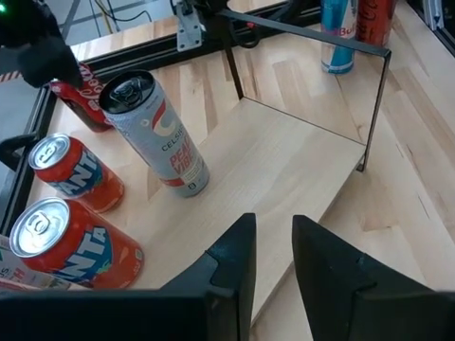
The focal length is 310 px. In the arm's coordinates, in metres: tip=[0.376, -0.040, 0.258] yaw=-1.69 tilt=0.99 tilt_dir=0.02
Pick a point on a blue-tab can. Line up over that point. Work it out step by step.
Blue-tab can: pixel (335, 17)
Spot straight below the gripper: (309, 336)
Error right in the picture ≈ 0.088 m
Error up in the picture ≈ 0.378 m
Picture right, in the arm's axes = (cos(yaw), sin(yaw)) = (cos(-1.69), sin(-1.69)) = (-0.119, -0.993)
Picture up, in the arm's axes = (-sin(yaw), cos(yaw)) = (0.993, -0.119)
Move = error right × picture right + error up × picture up = 0.088 × (-0.119, -0.993) + 0.378 × (0.993, -0.119) = (0.365, -0.132) m
New position = tip + move = (0.376, -0.040) + (0.365, -0.132) = (0.741, -0.172) m
Distance to move = √(0.365² + (-0.132)²) = 0.388 m
Lined up to begin with (within 0.02 m)? 0.388 ≥ 0.02, so no
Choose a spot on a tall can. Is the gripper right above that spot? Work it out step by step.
Tall can: pixel (135, 103)
Spot straight below the gripper: (309, 336)
Error right in the picture ≈ -0.123 m
Error up in the picture ≈ 0.158 m
Picture right, in the arm's axes = (cos(yaw), sin(yaw)) = (cos(-1.69), sin(-1.69)) = (-0.119, -0.993)
Picture up, in the arm's axes = (-sin(yaw), cos(yaw)) = (0.993, -0.119)
Move = error right × picture right + error up × picture up = -0.123 × (-0.119, -0.993) + 0.158 × (0.993, -0.119) = (0.172, 0.103) m
New position = tip + move = (0.376, -0.040) + (0.172, 0.103) = (0.548, 0.063) m
Distance to move = √(0.172² + 0.103²) = 0.200 m
Lined up (within 0.02 m)? 0.200 ≥ 0.02, so no
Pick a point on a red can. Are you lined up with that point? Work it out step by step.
Red can: pixel (67, 166)
Spot straight below the gripper: (309, 336)
Error right in the picture ≈ -0.261 m
Error up in the picture ≈ 0.174 m
Picture right, in the arm's axes = (cos(yaw), sin(yaw)) = (cos(-1.69), sin(-1.69)) = (-0.119, -0.993)
Picture up, in the arm's axes = (-sin(yaw), cos(yaw)) = (0.993, -0.119)
Move = error right × picture right + error up × picture up = -0.261 × (-0.119, -0.993) + 0.174 × (0.993, -0.119) = (0.204, 0.238) m
New position = tip + move = (0.376, -0.040) + (0.204, 0.238) = (0.580, 0.198) m
Distance to move = √(0.204² + 0.238²) = 0.313 m
Lined up (within 0.02 m)? 0.313 ≥ 0.02, so no
